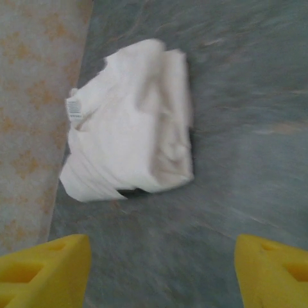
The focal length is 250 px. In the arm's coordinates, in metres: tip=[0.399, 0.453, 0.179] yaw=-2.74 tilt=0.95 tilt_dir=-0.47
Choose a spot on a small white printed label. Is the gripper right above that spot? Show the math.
Small white printed label: at (74, 106)
Going straight down, the gripper lands at: (288, 224)
Offset right in the picture ≈ -0.215 m
Offset up in the picture ≈ 0.140 m
Picture right, in the arm's axes = (cos(yaw), sin(yaw)) = (cos(-2.74), sin(-2.74)) = (-0.920, -0.391)
Picture up, in the arm's axes = (-sin(yaw), cos(yaw)) = (0.391, -0.920)
Move = offset right · picture right + offset up · picture up = -0.215 · (-0.920, -0.391) + 0.140 · (0.391, -0.920) = (0.253, -0.045) m
Target = tip + move = (0.399, 0.453) + (0.253, -0.045) = (0.652, 0.408) m
Distance to move = √(0.253² + (-0.045)²) = 0.257 m
Lined up (within 0.02 m)? 0.257 ≥ 0.02, so no
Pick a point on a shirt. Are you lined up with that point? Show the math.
Shirt: at (134, 142)
Going straight down, the gripper lands at: (288, 224)
Offset right in the picture ≈ -0.115 m
Offset up in the picture ≈ 0.078 m
Picture right, in the arm's axes = (cos(yaw), sin(yaw)) = (cos(-2.74), sin(-2.74)) = (-0.920, -0.391)
Picture up, in the arm's axes = (-sin(yaw), cos(yaw)) = (0.391, -0.920)
Move = offset right · picture right + offset up · picture up = -0.115 · (-0.920, -0.391) + 0.078 · (0.391, -0.920) = (0.136, -0.027) m
Target = tip + move = (0.399, 0.453) + (0.136, -0.027) = (0.535, 0.426) m
Distance to move = √(0.136² + (-0.027)²) = 0.139 m
Lined up (within 0.02 m)? 0.139 ≥ 0.02, so no
